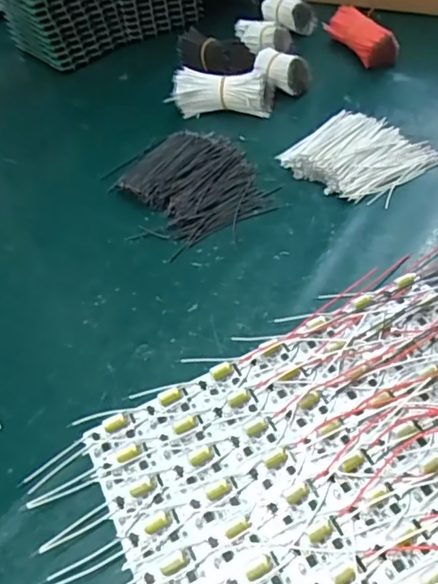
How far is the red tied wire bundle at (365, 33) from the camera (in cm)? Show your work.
Edges: (335, 11), (394, 64)
Actual size ≈ 8.2 cm
Apparent size = sqrt((394 - 335)^2 + (64 - 11)^2) = 79 px
Focal length ≈ 550 px
Distance from the camera = focal length * actual size / apparent size = 550 * 8.2 / 79 = 57.1 cm
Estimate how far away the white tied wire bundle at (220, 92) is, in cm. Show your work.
Edges: (171, 92), (273, 97)
Actual size ≈ 9.8 cm
Apparent size = sqrt((273 - 171)^2 + (97 - 92)^2) = 102 px
Distance from the camera = focal length * actual size / apparent size = 550 * 9.8 / 102 = 52.8 cm
